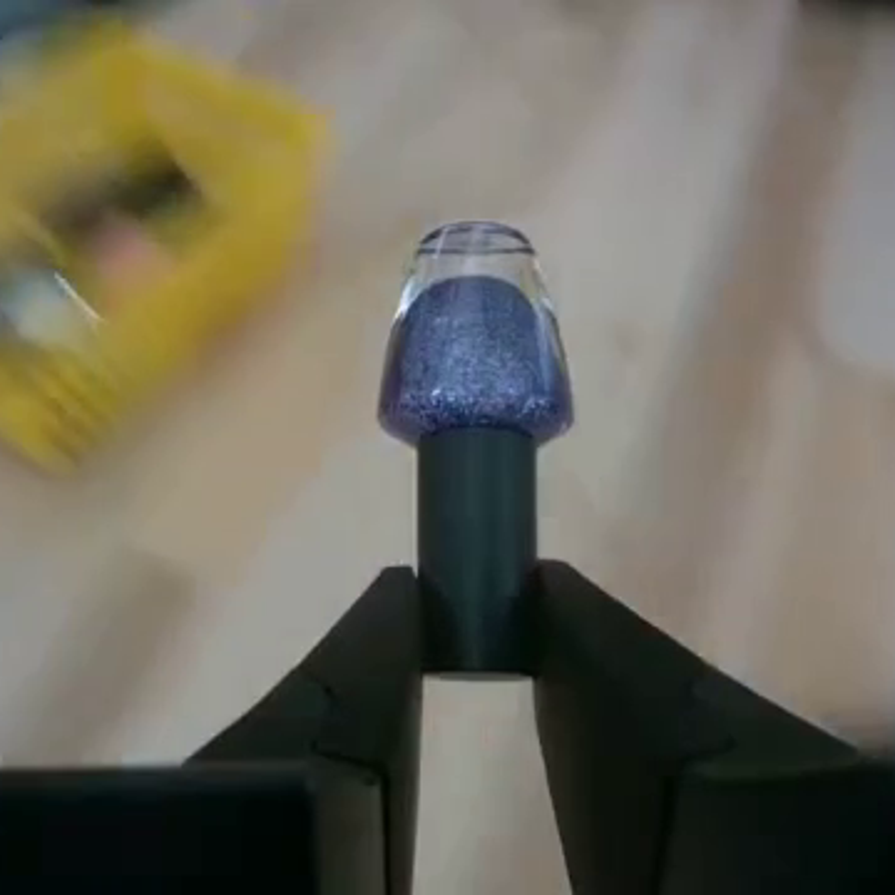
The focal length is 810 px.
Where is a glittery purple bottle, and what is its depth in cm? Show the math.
Position in the image: (476, 364)
Edge pixels: (392, 333), (559, 330)
Size in the image = sqrt((559 - 392)^2 + (333 - 330)^2) = 167 px
Real size: about 2.4 cm
Depth = focal length * real size / size in the image = 810 * 2.4 / 167 = 11.6 cm
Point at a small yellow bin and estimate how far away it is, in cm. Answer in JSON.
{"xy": [88, 108], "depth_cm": 30.8}
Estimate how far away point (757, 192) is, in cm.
35.3
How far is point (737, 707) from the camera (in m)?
0.067
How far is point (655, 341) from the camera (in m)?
0.299
